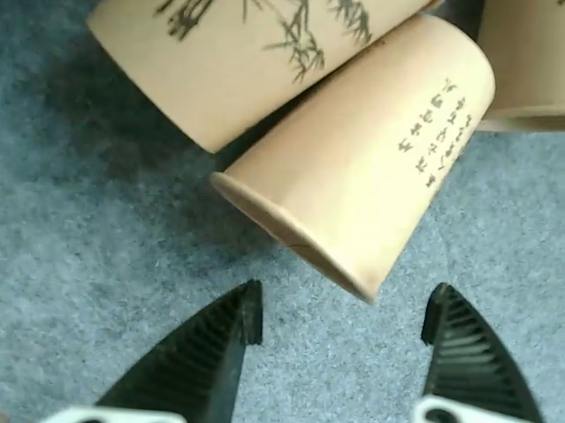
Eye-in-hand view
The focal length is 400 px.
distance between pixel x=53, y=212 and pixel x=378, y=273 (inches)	4.7
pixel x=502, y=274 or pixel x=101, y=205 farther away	pixel x=502, y=274
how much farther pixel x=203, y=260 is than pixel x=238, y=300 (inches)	2.4
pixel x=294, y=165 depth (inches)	4.5
